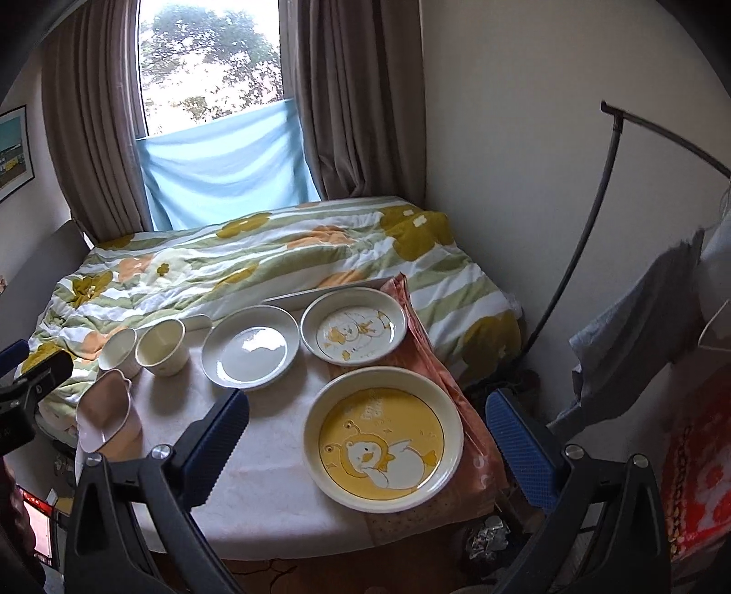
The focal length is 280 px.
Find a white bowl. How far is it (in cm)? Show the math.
Location: (348, 326)
Endpoints: (301, 333), (406, 321)
Apparent size = √((406 − 301)² + (333 − 321)²) = 106 px
True size ≈ 17.3 cm
Distance = focal length × true size ÷ apparent size = 280 × 17.3 ÷ 106 = 45.7 cm
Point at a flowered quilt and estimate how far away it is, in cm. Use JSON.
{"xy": [138, 279], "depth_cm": 92.4}
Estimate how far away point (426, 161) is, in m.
1.32
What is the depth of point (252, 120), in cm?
116.9
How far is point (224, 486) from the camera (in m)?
0.28
